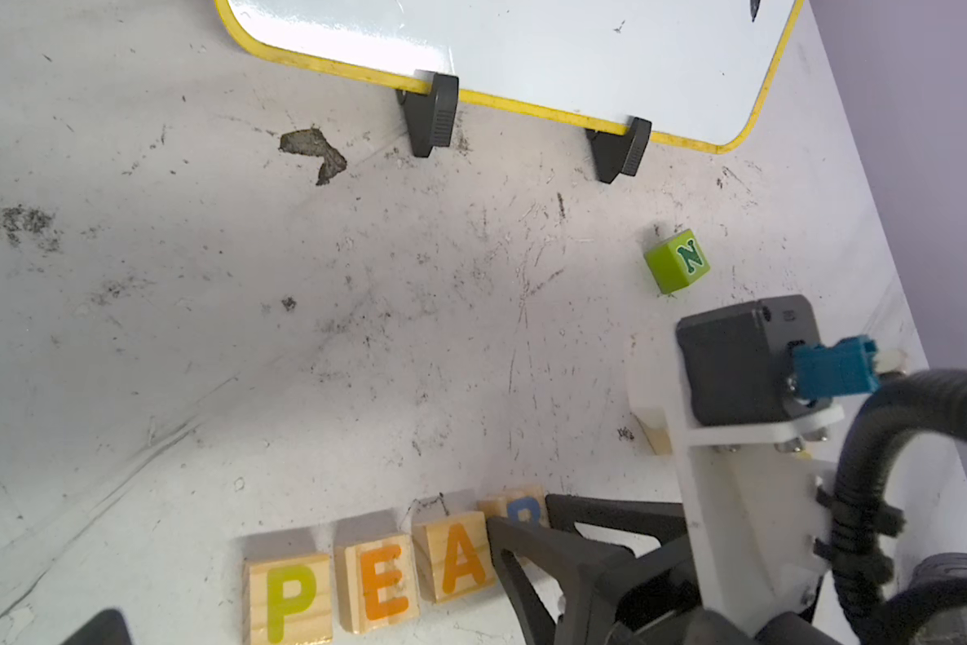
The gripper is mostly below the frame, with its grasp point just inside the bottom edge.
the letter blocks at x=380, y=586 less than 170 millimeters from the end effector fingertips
yes
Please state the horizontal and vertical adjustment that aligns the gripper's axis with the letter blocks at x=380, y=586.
14 millimeters to the left and 94 millimeters down
